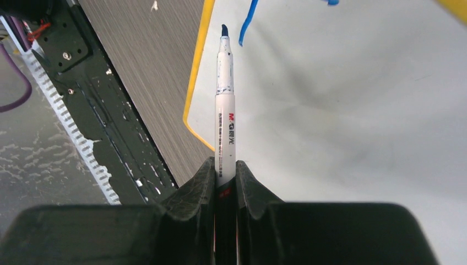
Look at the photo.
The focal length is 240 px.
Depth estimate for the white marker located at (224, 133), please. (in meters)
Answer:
0.116 meters
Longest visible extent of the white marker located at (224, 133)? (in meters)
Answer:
0.079 meters
